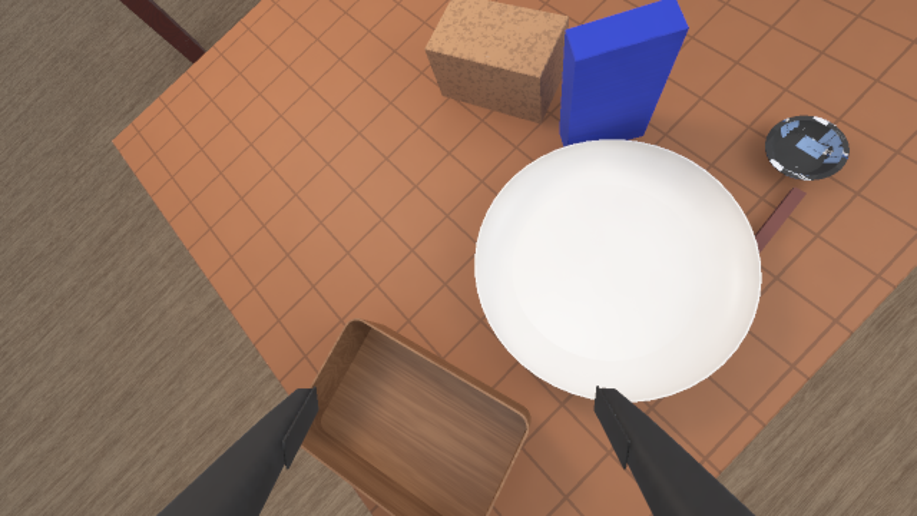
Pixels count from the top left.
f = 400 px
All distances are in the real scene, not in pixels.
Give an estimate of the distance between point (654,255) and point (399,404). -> Approximately 0.257 meters
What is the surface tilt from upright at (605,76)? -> Approximately 0 deg
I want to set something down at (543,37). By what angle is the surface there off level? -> Approximately 0 deg
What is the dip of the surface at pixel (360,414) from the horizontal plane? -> Approximately 0 deg
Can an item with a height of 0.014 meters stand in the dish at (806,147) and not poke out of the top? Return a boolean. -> False
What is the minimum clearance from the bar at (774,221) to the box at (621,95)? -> Approximately 0.124 meters
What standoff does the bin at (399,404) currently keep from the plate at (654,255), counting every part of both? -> Approximately 0.028 meters
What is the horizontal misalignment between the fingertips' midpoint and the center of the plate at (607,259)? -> Approximately 0.128 meters
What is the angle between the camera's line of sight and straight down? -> Approximately 19 deg
